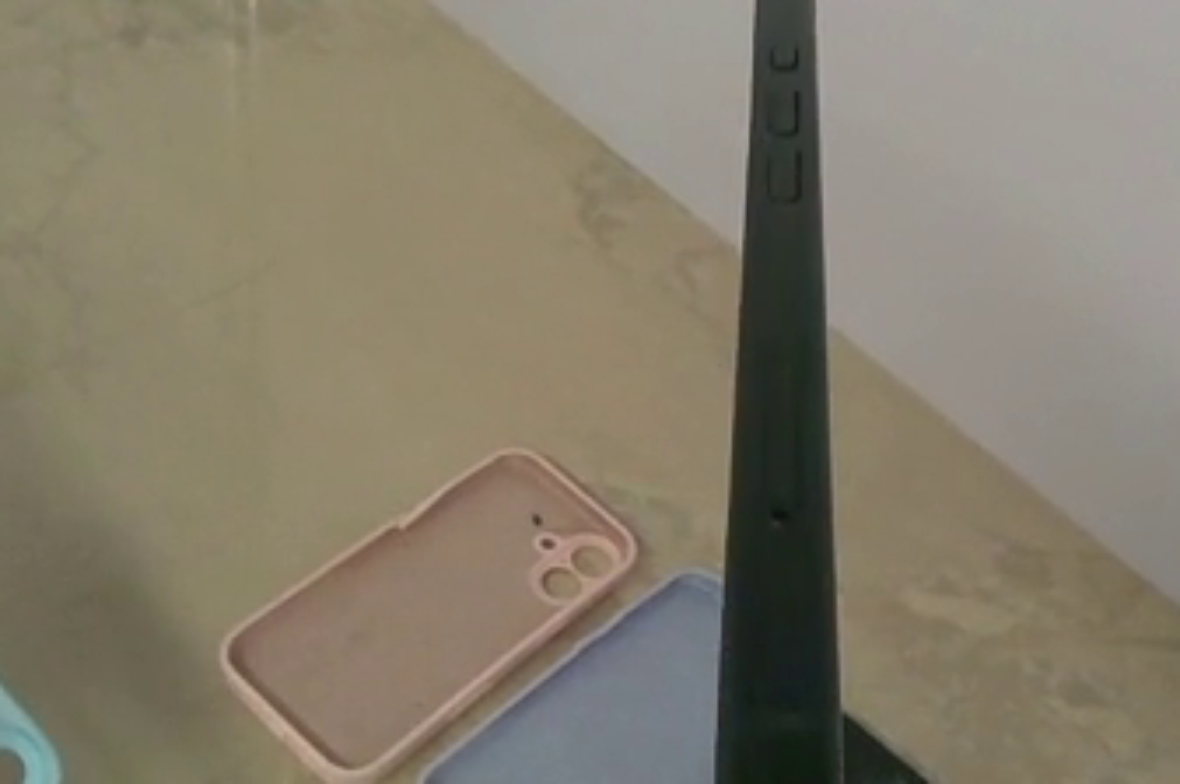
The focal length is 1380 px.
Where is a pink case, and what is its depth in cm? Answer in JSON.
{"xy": [404, 628], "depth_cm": 50.5}
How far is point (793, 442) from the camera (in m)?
0.107
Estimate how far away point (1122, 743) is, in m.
0.552
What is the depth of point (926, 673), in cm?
55.3
